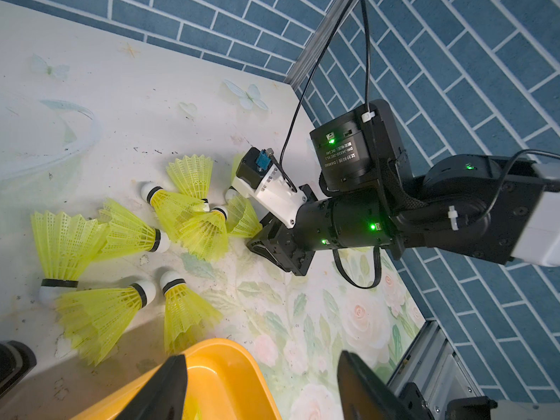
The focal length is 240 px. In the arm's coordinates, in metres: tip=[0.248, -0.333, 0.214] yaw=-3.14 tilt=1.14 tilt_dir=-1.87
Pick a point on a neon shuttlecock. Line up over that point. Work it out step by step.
Neon shuttlecock: at (98, 313)
Going straight down, the gripper lands at: (151, 377)
Error right in the image ≈ -0.062 m
Error up in the image ≈ 0.039 m
Image right, in the arm's axes = (cos(yaw), sin(yaw)) = (cos(-3.14), sin(-3.14)) = (-1.000, -0.002)
Image up, in the arm's axes = (-sin(yaw), cos(yaw)) = (0.002, -1.000)
Move = error right × image right + error up × image up = -0.062 × (-1.000, -0.002) + 0.039 × (0.002, -1.000) = (0.062, -0.039) m
Goal = tip + move = (0.248, -0.333) + (0.062, -0.039) = (0.310, -0.372) m
Distance to move = √(0.062² + (-0.039)²) = 0.073 m
Lined up before the move (within 0.02 m)? 0.073 ≥ 0.02, so no
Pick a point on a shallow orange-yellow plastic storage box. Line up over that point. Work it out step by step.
Shallow orange-yellow plastic storage box: at (225, 380)
Going straight down, the gripper lands at: (151, 377)
Error right in the image ≈ 0.076 m
Error up in the image ≈ -0.002 m
Image right, in the arm's axes = (cos(yaw), sin(yaw)) = (cos(-3.14), sin(-3.14)) = (-1.000, -0.002)
Image up, in the arm's axes = (-sin(yaw), cos(yaw)) = (0.002, -1.000)
Move = error right × image right + error up × image up = 0.076 × (-1.000, -0.002) + (-0.002) × (0.002, -1.000) = (-0.076, 0.002) m
Goal = tip + move = (0.248, -0.333) + (-0.076, 0.002) = (0.172, -0.331) m
Distance to move = √((-0.076)² + 0.002²) = 0.076 m
Lined up before the move (within 0.02 m)? 0.076 ≥ 0.02, so no
